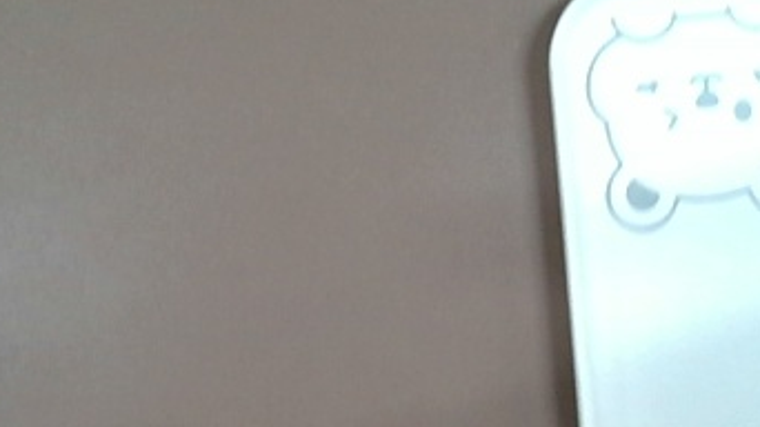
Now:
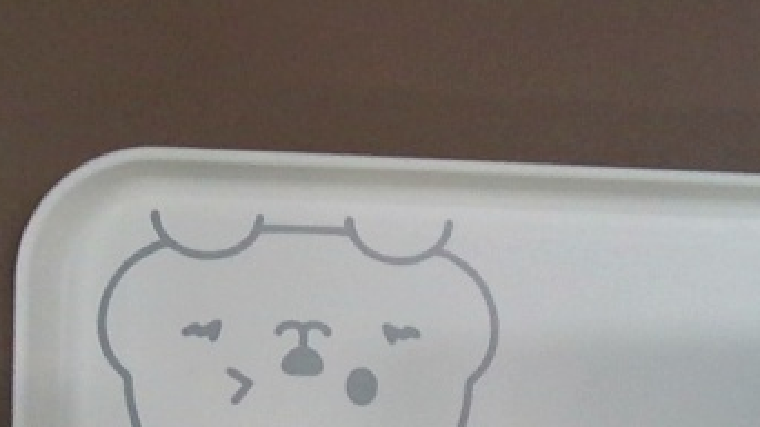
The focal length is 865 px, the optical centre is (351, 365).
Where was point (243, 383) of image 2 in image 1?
[673, 117]
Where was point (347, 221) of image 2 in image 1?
[727, 7]
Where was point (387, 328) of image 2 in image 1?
[756, 72]
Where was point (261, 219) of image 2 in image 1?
[675, 13]
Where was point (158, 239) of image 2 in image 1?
[615, 34]
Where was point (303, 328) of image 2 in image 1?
[705, 78]
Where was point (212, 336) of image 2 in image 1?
[653, 90]
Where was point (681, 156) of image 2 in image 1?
out of view
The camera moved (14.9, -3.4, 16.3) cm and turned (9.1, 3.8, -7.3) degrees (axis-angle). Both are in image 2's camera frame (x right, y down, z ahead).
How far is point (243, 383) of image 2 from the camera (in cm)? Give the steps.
Match in image 1: (673, 117)
Lens distortion: small
Without the rotation = (673, 117) rotated by (-9.1, -3.8, 7.3) degrees = (620, 301)
Parallax in x = 620 − 243 = 377 px
Pixels from centre = 620 − 351 = 269 px
Depth = (focal length × move right − pixels from centre × move ahead) ÷ parallax = (865 × 14.9 − 269 × 16.3) ÷ 377 = (12888.5 − 4384.7) ÷ 377 = 8503.8 ÷ 377 = 22.6 cm
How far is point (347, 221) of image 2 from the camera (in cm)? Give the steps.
Match in image 1: (727, 7)
Lens distortion: small
Without the rotation = (727, 7) rotated by (-9.1, -3.8, 7.3) degrees = (676, 209)
Parallax in x = 676 − 347 = 329 px
Pixels from centre = 676 − 351 = 325 px
Depth = (focal length × move right − pixels from centre × move ahead) ÷ parallax = (865 × 14.9 − 325 × 16.3) ÷ 329 = (12888.5 − 5297.5) ÷ 329 = 7591 ÷ 329 = 23.1 cm
